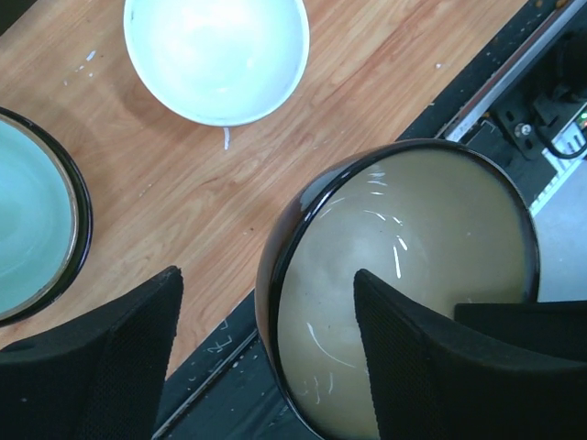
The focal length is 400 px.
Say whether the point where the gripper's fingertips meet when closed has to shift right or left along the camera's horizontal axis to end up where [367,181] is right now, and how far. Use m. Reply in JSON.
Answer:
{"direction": "right", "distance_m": 0.040}

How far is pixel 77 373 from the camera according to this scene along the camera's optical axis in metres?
0.065

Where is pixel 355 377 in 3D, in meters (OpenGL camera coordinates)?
(0.028, -0.071, -0.180)

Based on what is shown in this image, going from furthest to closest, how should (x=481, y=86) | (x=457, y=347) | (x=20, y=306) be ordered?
(x=481, y=86) > (x=20, y=306) > (x=457, y=347)

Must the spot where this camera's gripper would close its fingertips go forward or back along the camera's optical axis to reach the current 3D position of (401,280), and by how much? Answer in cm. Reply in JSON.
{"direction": "forward", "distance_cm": 4.6}

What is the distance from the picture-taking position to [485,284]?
0.186 metres

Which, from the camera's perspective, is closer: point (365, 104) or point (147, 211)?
point (147, 211)

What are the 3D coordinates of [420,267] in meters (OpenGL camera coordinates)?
(0.061, -0.023, -0.194)

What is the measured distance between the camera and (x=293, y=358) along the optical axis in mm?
159

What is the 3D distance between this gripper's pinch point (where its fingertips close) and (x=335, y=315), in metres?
0.052

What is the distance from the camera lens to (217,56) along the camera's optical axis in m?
0.288

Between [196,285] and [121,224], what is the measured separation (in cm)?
7.6

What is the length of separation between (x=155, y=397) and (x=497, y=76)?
40.7cm

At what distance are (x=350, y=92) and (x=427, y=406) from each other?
29.8 cm

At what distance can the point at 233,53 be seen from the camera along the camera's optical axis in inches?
11.42

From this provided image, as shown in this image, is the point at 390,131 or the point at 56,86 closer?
the point at 56,86

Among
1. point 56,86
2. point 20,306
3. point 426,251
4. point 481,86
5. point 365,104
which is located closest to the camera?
point 426,251

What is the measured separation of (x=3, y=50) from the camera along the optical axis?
0.255 metres

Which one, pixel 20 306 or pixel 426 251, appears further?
pixel 20 306

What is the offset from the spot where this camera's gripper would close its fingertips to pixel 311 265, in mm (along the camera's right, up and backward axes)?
(18, 1, -23)

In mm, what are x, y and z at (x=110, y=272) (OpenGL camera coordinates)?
(-140, -40, -292)

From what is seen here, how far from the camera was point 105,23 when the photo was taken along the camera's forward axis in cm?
27.4

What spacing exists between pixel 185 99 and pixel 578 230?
42.0 centimetres

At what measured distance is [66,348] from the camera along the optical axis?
0.222 feet

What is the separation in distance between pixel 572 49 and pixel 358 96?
209mm

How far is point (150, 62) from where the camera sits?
248 millimetres

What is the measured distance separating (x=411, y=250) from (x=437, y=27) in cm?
26.1
